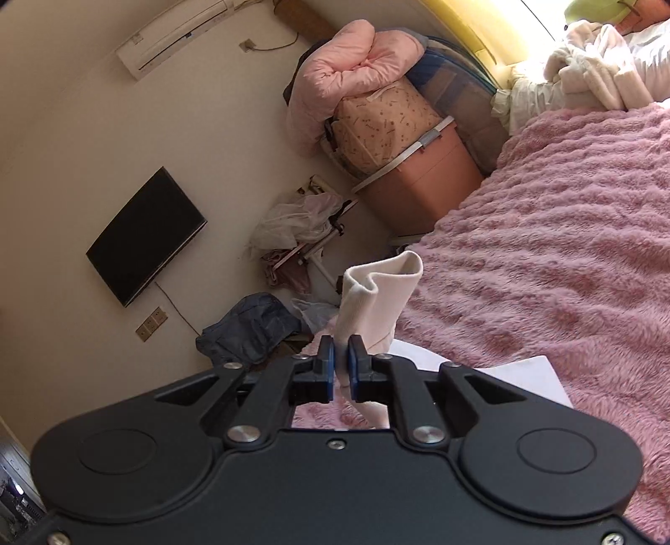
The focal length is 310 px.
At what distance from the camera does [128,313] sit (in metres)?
1.61

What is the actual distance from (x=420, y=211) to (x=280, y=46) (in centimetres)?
145.3

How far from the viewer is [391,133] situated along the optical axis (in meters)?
1.16

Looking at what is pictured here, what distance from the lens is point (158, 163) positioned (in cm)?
155.7

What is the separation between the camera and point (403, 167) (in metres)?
1.18

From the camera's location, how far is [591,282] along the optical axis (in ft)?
1.05

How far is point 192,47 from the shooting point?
1526 millimetres

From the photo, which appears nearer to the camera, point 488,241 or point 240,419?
point 240,419

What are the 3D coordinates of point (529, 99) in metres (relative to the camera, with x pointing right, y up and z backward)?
(0.708, 0.625, -0.859)

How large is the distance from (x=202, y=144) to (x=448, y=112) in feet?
4.41

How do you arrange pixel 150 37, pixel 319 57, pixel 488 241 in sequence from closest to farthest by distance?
pixel 488 241 < pixel 319 57 < pixel 150 37

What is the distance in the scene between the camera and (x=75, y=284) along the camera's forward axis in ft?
4.92

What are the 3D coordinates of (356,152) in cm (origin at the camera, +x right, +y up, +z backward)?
(8.1, 49.9, -126.0)

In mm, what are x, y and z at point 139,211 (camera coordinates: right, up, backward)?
(-1116, 334, -1490)

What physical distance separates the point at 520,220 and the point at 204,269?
159.2cm

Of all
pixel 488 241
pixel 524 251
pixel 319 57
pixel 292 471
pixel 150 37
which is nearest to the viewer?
pixel 292 471

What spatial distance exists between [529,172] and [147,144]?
1.94 m

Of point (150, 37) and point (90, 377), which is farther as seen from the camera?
point (90, 377)

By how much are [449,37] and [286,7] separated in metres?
1.20

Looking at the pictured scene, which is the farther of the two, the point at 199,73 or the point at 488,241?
the point at 199,73

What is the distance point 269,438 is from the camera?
0.186ft

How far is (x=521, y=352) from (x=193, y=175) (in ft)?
5.82

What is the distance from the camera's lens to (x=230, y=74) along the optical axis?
5.246 ft
